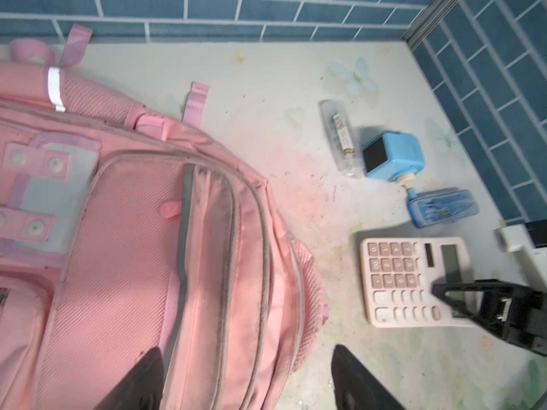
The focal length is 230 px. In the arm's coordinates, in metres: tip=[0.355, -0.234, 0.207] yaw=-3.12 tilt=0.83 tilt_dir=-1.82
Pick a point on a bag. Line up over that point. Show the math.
Bag: at (111, 244)
Where the gripper would land: (202, 328)
Error right in the image ~ -0.090 m
Error up in the image ~ 0.073 m
Image right, in the arm's axes = (cos(yaw), sin(yaw)) = (cos(-3.12), sin(-3.12)) = (-1.000, -0.022)
Image up, in the arm's axes = (-sin(yaw), cos(yaw)) = (0.022, -1.000)
Move = error right * image right + error up * image up = -0.090 * (-1.000, -0.022) + 0.073 * (0.022, -1.000) = (0.092, -0.071) m
Goal = tip + move = (0.355, -0.234) + (0.092, -0.071) = (0.447, -0.305) m
Length of the move = sqrt(0.092**2 + (-0.071)**2) = 0.116 m
Already lined up (within 0.02 m)? 0.116 >= 0.02, so no
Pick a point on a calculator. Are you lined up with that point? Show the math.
Calculator: at (403, 263)
Where the gripper would land: (202, 328)
Error right in the image ~ 0.306 m
Error up in the image ~ 0.074 m
Image right, in the arm's axes = (cos(yaw), sin(yaw)) = (cos(-3.12), sin(-3.12)) = (-1.000, -0.022)
Image up, in the arm's axes = (-sin(yaw), cos(yaw)) = (0.022, -1.000)
Move = error right * image right + error up * image up = 0.306 * (-1.000, -0.022) + 0.074 * (0.022, -1.000) = (-0.304, -0.081) m
Goal = tip + move = (0.355, -0.234) + (-0.304, -0.081) = (0.051, -0.315) m
Length of the move = sqrt((-0.304)**2 + (-0.081)**2) = 0.315 m
Lined up (within 0.02 m)? 0.315 >= 0.02, so no
